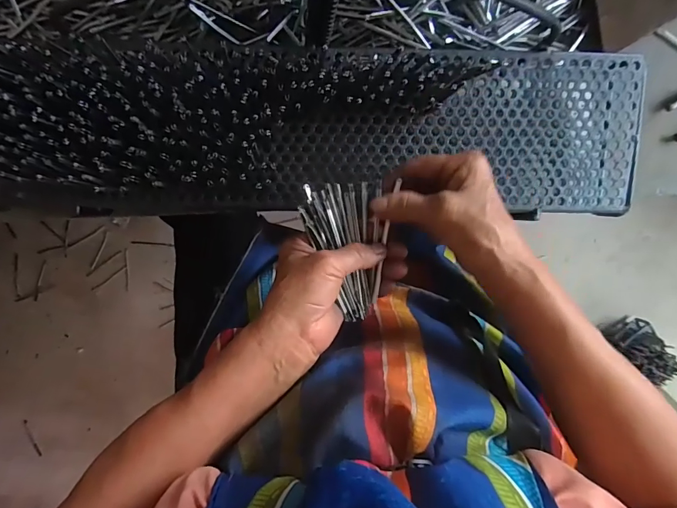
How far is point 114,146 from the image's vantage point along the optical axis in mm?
308

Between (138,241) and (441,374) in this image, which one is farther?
(138,241)

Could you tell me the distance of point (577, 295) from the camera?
1.072 meters

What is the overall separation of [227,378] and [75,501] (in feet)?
0.454

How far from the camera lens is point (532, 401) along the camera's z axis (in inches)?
15.26

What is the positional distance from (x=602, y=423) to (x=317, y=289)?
0.738ft

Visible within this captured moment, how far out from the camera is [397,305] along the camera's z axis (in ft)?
1.448

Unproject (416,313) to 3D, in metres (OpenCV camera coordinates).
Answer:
(0.081, 0.063, 0.431)

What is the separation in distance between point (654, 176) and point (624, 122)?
14.0 centimetres

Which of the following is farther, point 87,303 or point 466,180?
point 87,303

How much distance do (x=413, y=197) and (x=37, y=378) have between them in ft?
3.466

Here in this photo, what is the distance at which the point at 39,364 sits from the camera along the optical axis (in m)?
0.919

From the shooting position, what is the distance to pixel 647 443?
289mm

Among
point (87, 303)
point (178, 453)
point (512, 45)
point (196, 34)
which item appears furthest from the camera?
point (87, 303)

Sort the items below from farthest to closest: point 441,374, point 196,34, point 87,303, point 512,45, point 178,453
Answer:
point 87,303, point 512,45, point 196,34, point 441,374, point 178,453

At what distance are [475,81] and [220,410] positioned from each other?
35.5 cm

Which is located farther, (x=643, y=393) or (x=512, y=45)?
(x=512, y=45)

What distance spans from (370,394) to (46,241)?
36.54 inches

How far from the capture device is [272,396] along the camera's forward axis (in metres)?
0.306

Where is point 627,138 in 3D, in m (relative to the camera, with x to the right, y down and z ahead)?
(0.271, -0.109, 0.399)

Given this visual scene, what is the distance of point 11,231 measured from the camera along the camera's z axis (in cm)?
86.3

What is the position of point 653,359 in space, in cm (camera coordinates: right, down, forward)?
(71.9, 24.2, 97.4)

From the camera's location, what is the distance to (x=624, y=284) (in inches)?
42.88
